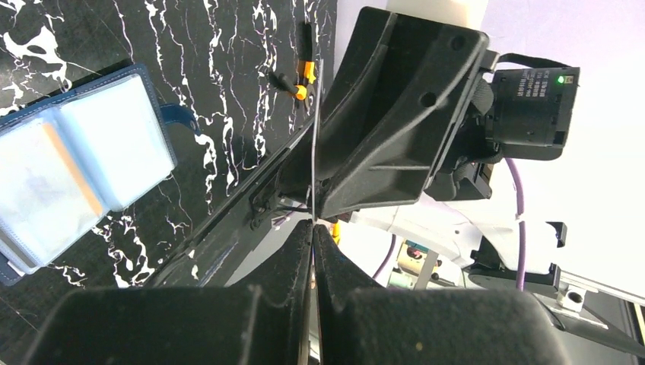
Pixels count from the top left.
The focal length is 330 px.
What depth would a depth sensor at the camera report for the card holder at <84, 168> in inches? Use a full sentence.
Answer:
From where the picture was taken, the card holder at <84, 168> is about 9.5 inches away.
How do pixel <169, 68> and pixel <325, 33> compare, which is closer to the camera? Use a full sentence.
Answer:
In this photo, of pixel <169, 68> and pixel <325, 33>, the one closer to the camera is pixel <169, 68>.
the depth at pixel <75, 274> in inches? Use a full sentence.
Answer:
The estimated depth of pixel <75, 274> from the camera is 10.8 inches.
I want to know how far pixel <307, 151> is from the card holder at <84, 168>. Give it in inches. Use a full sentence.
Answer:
Measured point to point, pixel <307, 151> and the card holder at <84, 168> are 7.2 inches apart.
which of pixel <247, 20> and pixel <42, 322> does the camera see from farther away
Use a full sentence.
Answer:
Of pixel <247, 20> and pixel <42, 322>, the camera is farther from pixel <247, 20>.
